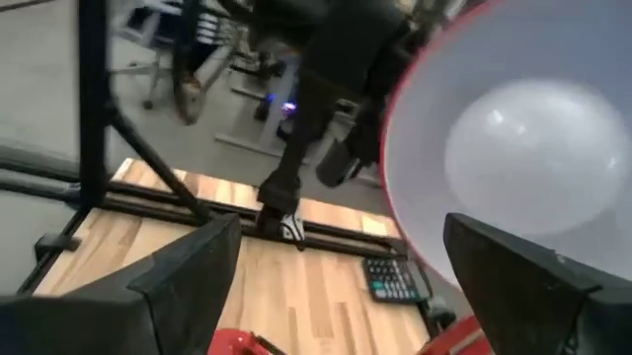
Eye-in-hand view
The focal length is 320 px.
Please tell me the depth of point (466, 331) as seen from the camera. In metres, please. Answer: 0.314 metres.
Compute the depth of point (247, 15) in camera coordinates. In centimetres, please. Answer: Approximately 22.3 centimetres.
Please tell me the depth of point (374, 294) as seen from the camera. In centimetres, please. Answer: 71.8 centimetres or so.
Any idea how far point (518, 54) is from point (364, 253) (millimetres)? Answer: Straight line: 731 millimetres.
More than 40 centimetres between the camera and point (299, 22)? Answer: No.
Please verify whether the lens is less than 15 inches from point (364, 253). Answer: No.
